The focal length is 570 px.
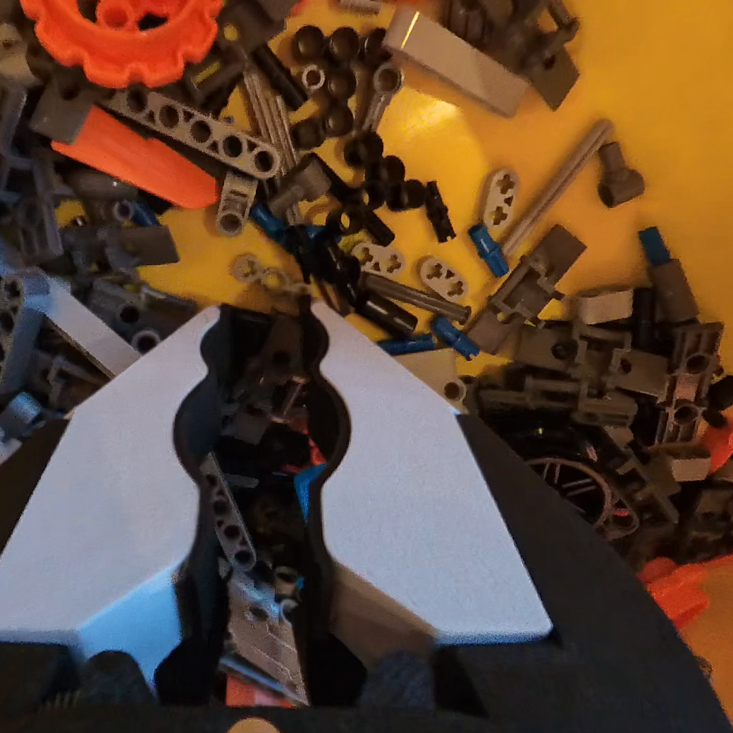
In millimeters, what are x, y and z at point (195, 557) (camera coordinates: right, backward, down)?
(-22, -70, 24)

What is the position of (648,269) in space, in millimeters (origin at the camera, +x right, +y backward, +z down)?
(74, -168, -26)

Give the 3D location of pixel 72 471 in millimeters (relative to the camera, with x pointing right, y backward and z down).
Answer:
(-44, -79, 16)

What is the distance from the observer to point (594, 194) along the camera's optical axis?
0.535 ft

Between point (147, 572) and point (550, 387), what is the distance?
0.407ft

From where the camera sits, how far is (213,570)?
0.264 ft

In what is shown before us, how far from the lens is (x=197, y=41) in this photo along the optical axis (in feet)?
0.374

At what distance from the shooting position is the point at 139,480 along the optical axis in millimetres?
79

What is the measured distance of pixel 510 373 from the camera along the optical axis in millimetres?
176

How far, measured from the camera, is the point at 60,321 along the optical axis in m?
0.126

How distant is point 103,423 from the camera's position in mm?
88

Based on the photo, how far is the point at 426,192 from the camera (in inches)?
5.88

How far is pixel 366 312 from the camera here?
155 mm
